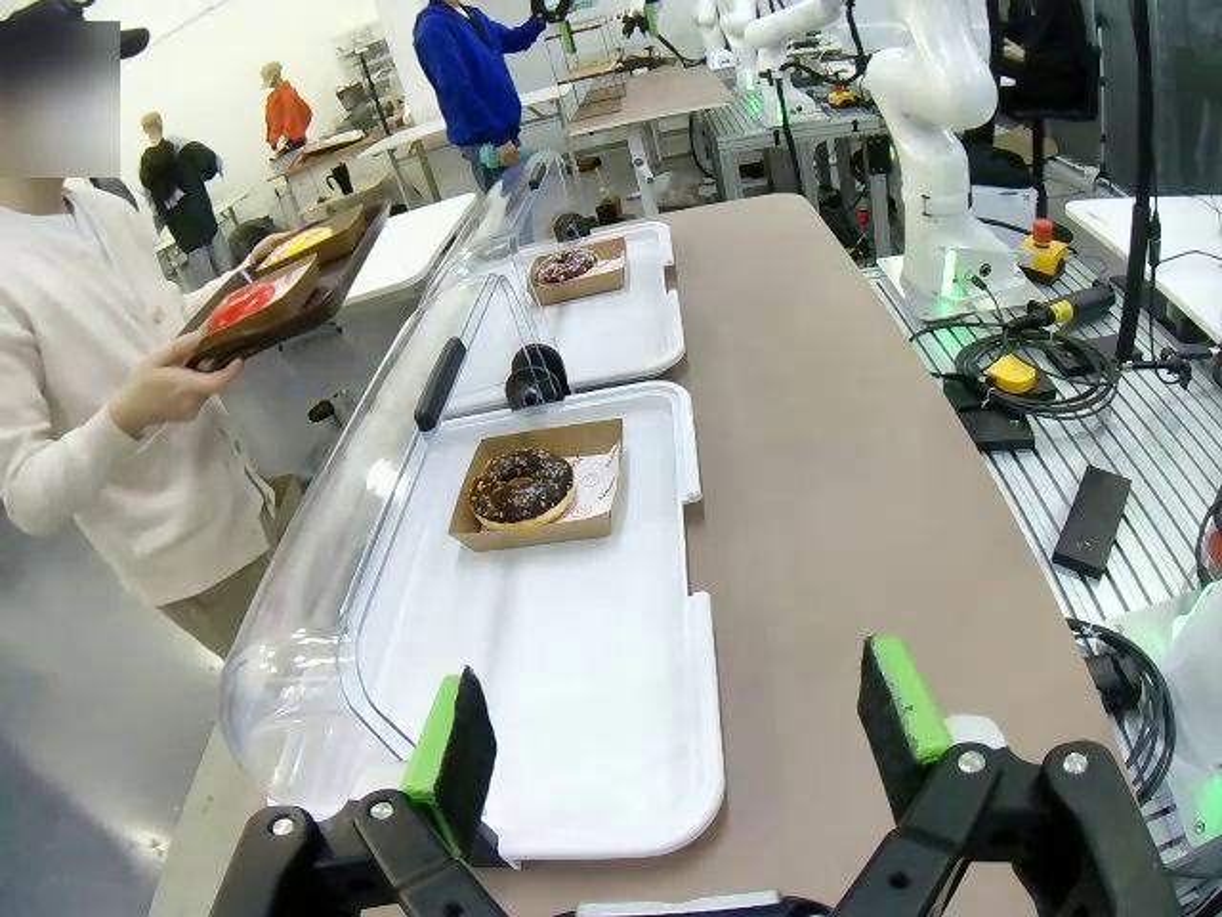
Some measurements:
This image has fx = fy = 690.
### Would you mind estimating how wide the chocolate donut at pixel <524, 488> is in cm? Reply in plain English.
It's about 9.4cm across.

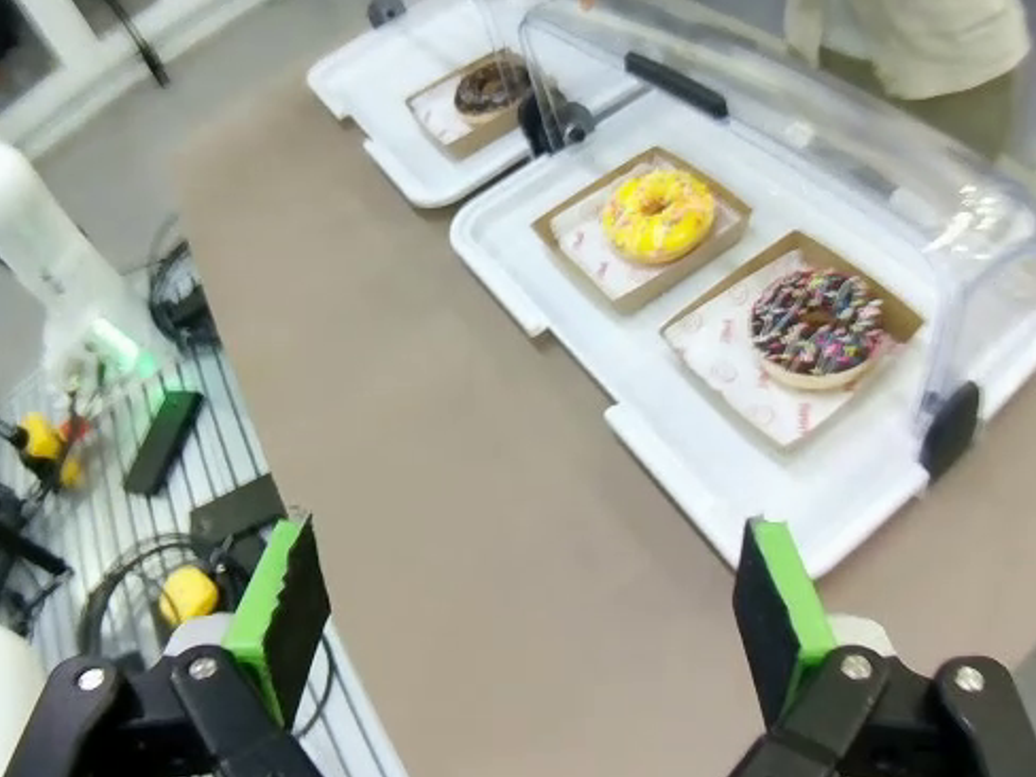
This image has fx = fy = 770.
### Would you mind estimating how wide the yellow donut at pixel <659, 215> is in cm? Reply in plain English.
It's about 9.1cm across.

